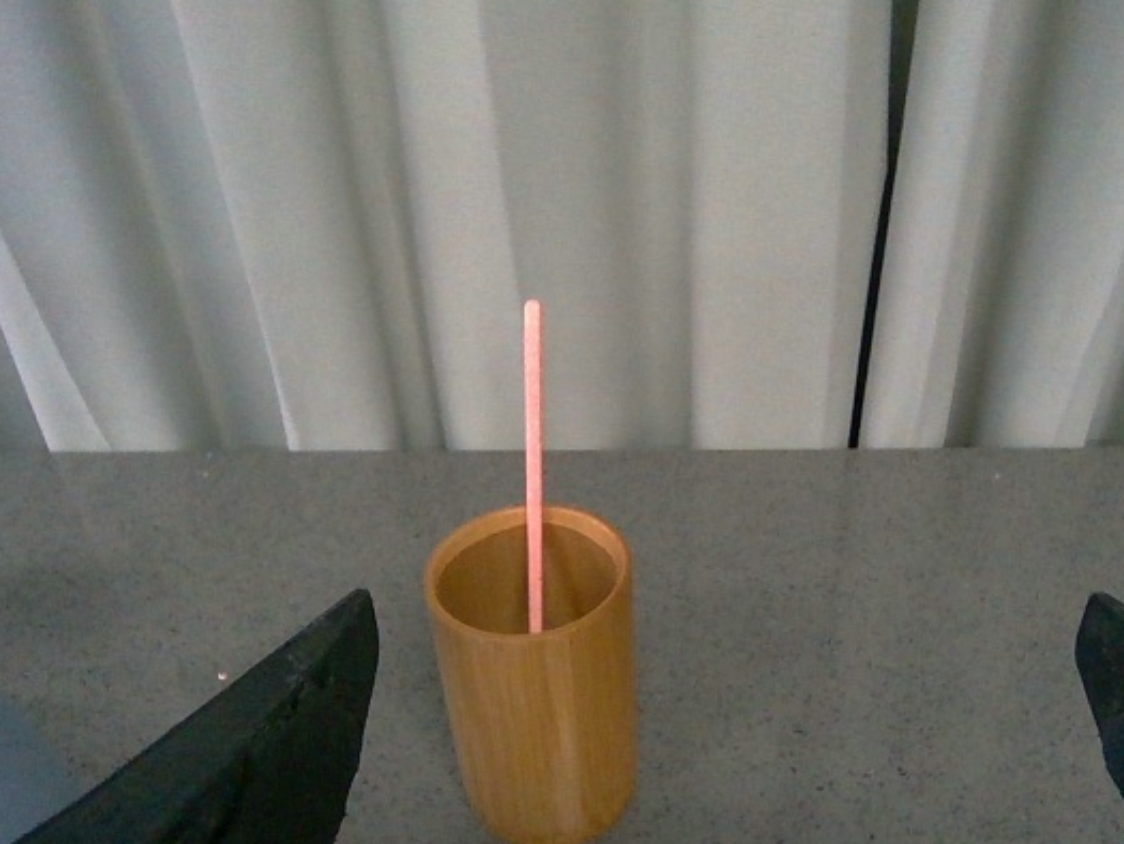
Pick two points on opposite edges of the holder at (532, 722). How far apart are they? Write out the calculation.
Physical span ≈ 7.5 cm
Edge pixels: (442, 681), (632, 675)
Span in the image = √((632 − 442)² + (681 − 675)²) = 190 px
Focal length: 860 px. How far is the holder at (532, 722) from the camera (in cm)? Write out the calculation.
Depth = focal length × physical span / span in the image = 860 × 7.5 / 190 = 33.9 cm
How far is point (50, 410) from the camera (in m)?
0.644
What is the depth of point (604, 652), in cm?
32.2
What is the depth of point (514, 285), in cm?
57.5
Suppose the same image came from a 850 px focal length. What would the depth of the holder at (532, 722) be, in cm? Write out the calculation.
Depth = focal length × physical span / span in the image = 850 × 7.5 / 190 = 33.6 cm
